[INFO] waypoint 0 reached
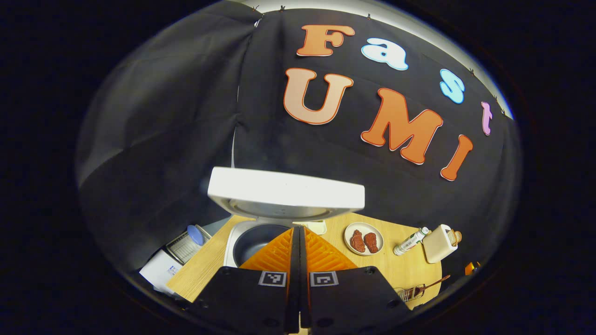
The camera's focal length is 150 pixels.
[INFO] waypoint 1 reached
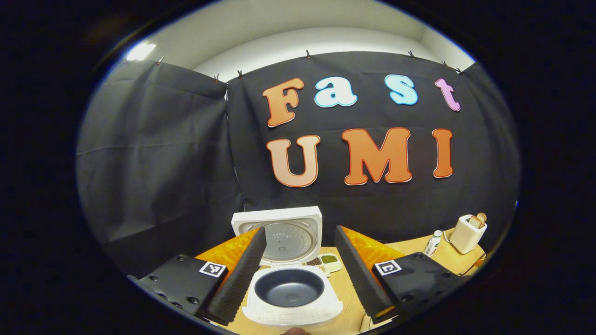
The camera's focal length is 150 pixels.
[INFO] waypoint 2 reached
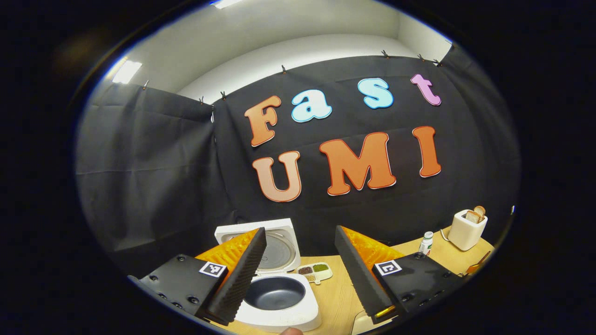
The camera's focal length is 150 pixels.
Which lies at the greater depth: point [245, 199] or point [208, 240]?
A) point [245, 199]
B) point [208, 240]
A
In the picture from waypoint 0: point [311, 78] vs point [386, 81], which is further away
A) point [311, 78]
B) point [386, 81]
A
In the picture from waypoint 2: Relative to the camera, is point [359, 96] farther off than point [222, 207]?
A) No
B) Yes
A
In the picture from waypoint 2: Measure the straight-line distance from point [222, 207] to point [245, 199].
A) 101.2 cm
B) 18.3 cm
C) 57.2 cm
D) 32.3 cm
B
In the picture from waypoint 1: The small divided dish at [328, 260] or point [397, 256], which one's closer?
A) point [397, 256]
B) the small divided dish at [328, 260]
A
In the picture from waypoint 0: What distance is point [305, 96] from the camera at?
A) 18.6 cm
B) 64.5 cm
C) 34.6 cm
B
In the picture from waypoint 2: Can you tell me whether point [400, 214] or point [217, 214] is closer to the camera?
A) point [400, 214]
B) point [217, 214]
A
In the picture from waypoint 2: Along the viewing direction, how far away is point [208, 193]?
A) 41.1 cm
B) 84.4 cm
B
